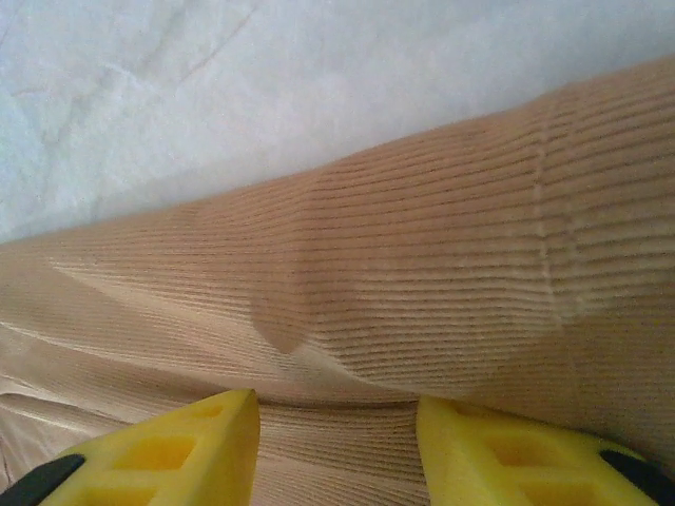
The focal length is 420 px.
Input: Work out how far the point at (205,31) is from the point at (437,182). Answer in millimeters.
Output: It's about 71 mm.
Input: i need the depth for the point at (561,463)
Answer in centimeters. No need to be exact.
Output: Roughly 6 cm.
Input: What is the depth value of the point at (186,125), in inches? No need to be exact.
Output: It's roughly 4 in from the lens.
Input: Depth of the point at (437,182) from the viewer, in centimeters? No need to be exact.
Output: 7 cm.
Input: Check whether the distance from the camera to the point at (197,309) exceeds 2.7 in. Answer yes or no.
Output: Yes.
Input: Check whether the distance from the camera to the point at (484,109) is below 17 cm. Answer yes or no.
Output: Yes.
